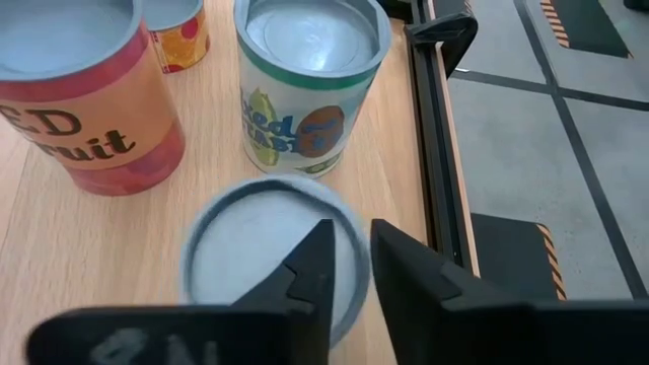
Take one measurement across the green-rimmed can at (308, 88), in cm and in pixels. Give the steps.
Actual span ≈ 5.5 cm
Endpoints: (240, 88), (369, 88)
Span in the image = 369 - 240 = 129 px
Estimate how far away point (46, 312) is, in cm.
13.9
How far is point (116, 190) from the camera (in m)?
0.162
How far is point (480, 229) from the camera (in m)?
1.139
